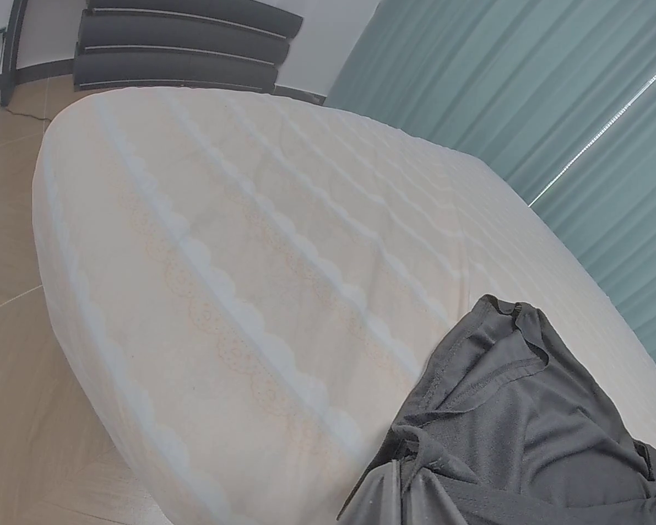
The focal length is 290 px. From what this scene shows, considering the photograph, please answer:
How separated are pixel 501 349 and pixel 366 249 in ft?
0.524

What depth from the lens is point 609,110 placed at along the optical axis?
939 mm

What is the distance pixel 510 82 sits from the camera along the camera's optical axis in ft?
4.171

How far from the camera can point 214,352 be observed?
0.149m

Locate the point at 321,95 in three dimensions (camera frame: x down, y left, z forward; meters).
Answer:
(-1.251, 0.093, 2.092)

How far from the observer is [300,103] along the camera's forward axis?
1.647ft

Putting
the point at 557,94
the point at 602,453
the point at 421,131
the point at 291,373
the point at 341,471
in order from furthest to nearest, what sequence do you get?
the point at 421,131, the point at 557,94, the point at 602,453, the point at 291,373, the point at 341,471

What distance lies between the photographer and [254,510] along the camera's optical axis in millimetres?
102

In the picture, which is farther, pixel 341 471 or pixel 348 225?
pixel 348 225

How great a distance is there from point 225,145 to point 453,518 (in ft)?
1.106

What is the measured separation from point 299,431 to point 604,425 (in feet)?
1.323

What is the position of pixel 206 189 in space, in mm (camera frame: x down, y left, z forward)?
(-61, 100, 237)

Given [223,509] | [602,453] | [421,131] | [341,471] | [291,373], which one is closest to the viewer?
[223,509]

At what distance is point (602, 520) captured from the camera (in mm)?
106

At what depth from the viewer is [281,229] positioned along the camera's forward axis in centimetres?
23.7

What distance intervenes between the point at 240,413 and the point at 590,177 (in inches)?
68.58

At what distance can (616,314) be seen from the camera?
0.777m

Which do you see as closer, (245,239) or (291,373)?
(291,373)

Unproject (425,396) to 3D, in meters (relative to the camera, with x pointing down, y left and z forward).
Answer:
(0.089, -0.063, 0.169)

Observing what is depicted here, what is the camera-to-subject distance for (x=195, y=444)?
118 mm

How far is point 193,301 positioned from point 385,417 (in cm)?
13.4

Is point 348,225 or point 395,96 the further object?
point 395,96

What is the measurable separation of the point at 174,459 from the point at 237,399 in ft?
0.145
